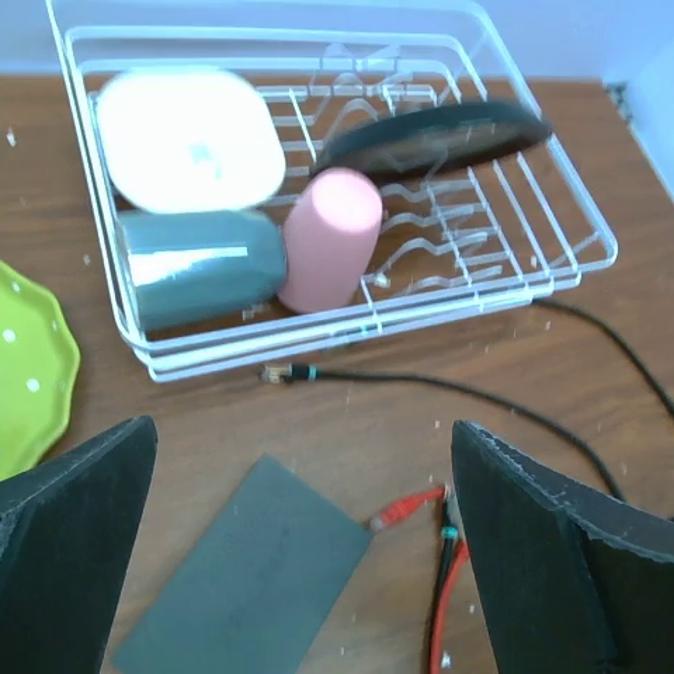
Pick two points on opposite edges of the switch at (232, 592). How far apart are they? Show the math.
Physical span ~ 9.9 cm
Opposite edges: (186, 557), (307, 648)
Span in pixels = sqrt((307 - 186)**2 + (648 - 557)**2) = 151 px
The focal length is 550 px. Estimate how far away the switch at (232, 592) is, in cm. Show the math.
Distance = focal length * physical span / span in pixels = 550 * 9.9 / 151 = 36.1 cm
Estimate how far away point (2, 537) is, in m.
0.08
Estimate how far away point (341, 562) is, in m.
0.38
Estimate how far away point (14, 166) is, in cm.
45.9
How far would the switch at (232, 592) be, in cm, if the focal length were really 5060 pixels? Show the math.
Distance = focal length * physical span / span in pixels = 5060 * 9.9 / 151 = 331.7 cm
